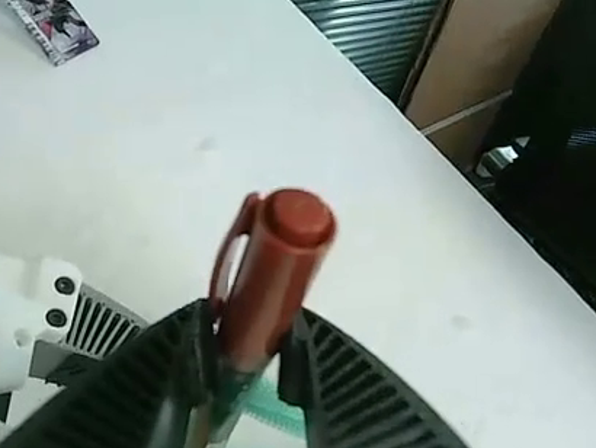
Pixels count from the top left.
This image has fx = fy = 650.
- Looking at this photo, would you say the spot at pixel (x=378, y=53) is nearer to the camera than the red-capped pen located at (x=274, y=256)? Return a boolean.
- false
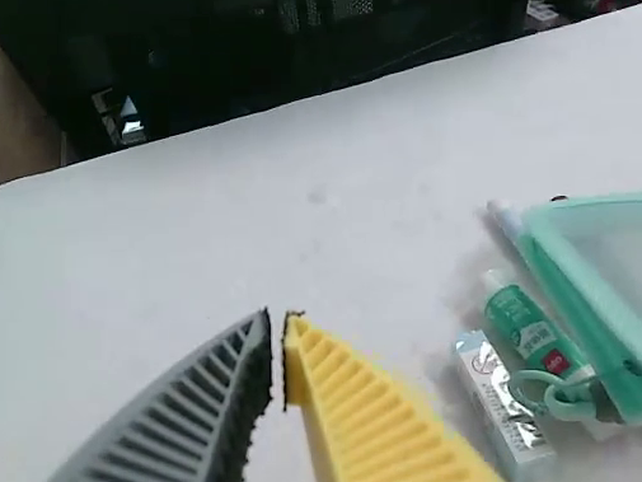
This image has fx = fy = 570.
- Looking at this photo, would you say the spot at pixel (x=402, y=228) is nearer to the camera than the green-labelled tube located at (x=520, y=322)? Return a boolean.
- false
